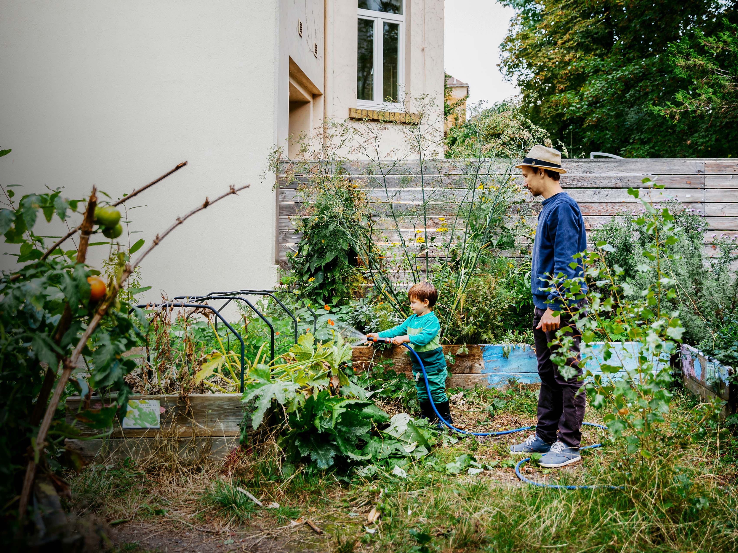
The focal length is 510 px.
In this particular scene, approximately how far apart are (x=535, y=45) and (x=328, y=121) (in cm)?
1178

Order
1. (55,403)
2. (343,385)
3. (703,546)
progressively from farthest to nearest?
1. (343,385)
2. (703,546)
3. (55,403)

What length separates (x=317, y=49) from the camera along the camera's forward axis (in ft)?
24.8

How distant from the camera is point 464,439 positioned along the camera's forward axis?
10.5ft

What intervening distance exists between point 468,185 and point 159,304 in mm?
2899

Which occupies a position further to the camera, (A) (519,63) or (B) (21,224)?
(A) (519,63)

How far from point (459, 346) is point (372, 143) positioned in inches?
77.7

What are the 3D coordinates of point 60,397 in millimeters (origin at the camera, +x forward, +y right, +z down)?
(1395, -846, 333)

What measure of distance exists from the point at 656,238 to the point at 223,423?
229cm

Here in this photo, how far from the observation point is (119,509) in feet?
7.53

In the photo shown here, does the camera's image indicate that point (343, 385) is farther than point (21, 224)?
Yes

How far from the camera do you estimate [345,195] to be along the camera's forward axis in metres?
4.56

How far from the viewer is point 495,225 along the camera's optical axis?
4.59 m

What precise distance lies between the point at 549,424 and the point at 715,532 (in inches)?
40.6

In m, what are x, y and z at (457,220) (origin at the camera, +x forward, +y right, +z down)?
(4.92, 0.86, -0.54)

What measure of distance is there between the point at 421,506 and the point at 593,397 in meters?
0.89

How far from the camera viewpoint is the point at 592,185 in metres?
5.12

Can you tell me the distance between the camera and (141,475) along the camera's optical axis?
2.57 metres

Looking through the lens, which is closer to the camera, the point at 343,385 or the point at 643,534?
the point at 643,534

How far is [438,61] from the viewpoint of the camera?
26.9 ft

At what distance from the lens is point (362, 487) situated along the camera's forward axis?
98.8 inches

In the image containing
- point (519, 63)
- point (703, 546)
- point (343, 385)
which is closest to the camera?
point (703, 546)

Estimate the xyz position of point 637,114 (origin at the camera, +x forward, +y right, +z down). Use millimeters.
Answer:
(11246, 5934, -3578)
